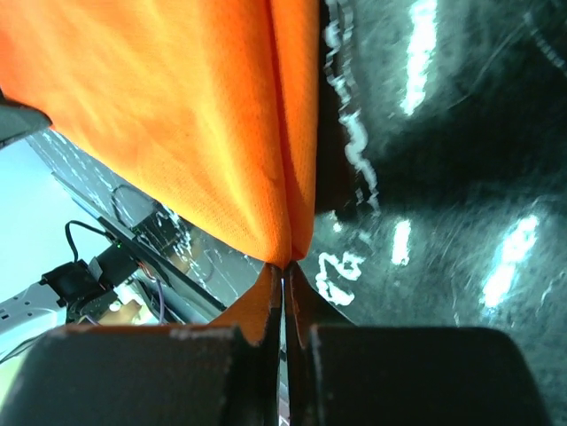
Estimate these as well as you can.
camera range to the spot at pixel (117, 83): 0.16 metres
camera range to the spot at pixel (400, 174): 0.10 metres
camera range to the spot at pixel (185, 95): 0.13 metres
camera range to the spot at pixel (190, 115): 0.14 metres
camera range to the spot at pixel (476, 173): 0.08 metres
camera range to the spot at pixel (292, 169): 0.11 metres
